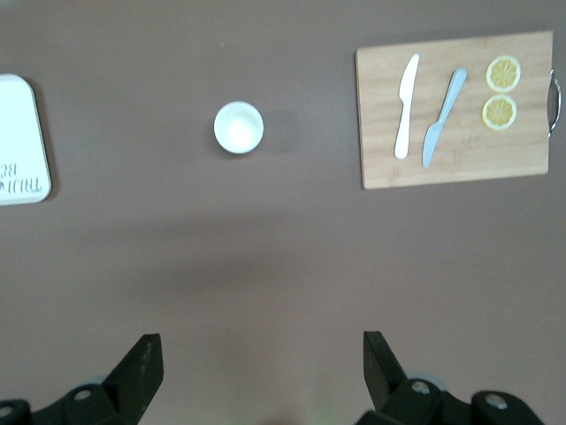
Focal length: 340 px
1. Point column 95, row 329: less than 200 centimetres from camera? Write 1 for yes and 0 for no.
1
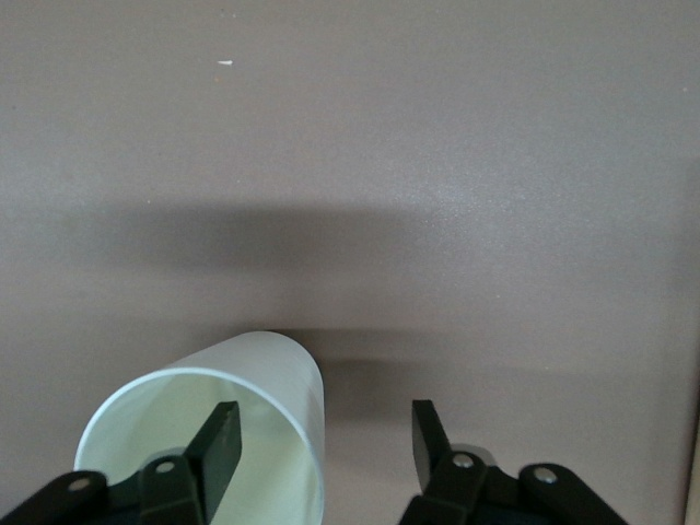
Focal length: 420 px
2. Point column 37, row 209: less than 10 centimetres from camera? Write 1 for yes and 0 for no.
0
